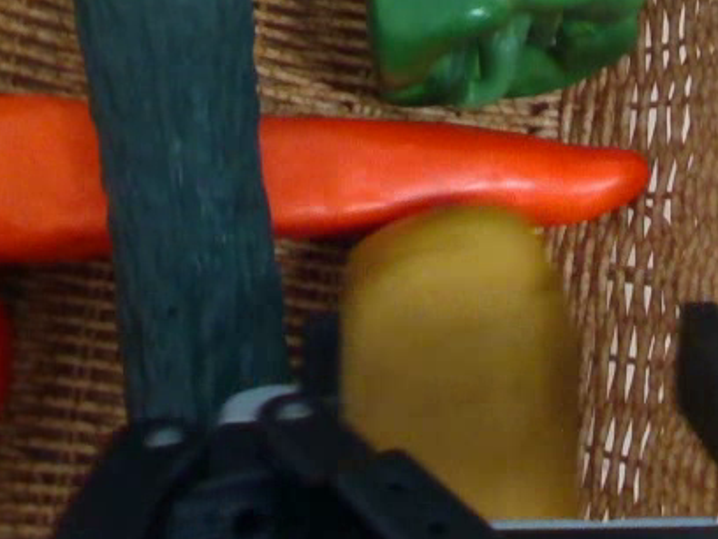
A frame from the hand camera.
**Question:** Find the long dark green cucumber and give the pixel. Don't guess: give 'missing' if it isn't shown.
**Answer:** column 171, row 164

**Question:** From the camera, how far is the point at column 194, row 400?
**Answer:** 0.213 m

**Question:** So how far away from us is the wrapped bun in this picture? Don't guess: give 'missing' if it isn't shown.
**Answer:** missing

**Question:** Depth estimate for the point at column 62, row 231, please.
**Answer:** 0.247 m

